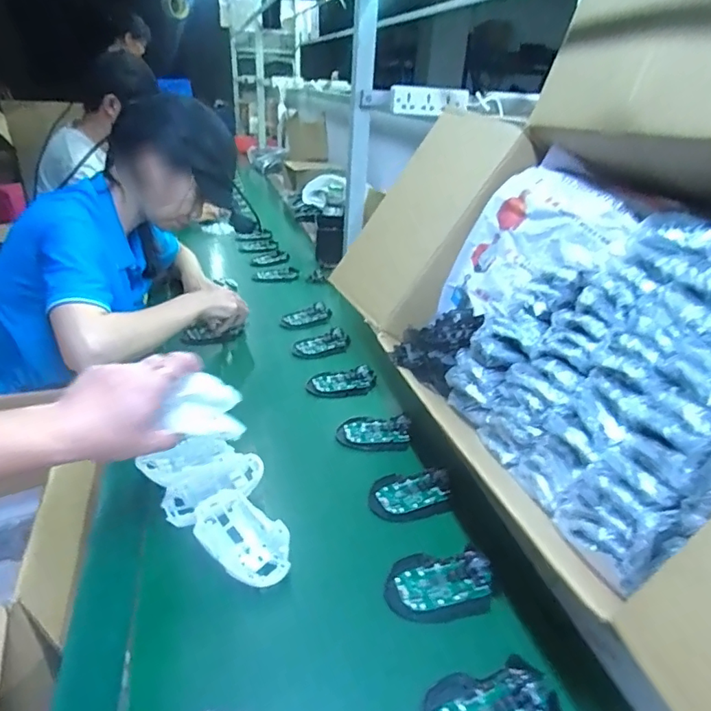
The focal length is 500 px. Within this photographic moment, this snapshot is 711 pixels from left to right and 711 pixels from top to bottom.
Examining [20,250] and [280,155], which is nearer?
[20,250]

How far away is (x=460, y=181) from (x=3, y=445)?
0.712 meters

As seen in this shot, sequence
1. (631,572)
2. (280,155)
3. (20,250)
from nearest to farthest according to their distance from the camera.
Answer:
(631,572), (20,250), (280,155)

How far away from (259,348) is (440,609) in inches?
23.56

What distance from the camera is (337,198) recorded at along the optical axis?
1.535m

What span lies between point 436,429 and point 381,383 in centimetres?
12.8

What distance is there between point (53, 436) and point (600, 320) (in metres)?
0.521

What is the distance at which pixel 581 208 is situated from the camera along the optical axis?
62.1cm

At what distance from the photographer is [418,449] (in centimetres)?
77.1

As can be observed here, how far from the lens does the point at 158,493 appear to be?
1.889ft

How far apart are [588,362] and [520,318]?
115 millimetres

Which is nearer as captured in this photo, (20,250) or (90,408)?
(90,408)

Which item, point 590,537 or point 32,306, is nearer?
point 590,537

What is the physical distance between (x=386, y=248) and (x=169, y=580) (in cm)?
60.0

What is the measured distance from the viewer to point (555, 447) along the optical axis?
0.497 m

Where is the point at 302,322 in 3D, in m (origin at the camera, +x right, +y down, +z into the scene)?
(-0.108, -0.069, 1.039)

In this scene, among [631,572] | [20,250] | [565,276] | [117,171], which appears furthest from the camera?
[117,171]

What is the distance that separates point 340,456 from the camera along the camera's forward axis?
2.210 feet

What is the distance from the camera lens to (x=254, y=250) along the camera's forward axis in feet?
4.720

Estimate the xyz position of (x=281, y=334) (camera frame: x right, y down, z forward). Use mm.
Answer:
(-145, -41, 993)

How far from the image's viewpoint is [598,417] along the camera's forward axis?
0.461 metres

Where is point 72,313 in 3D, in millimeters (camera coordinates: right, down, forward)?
(-382, -56, 679)

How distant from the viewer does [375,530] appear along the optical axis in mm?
566
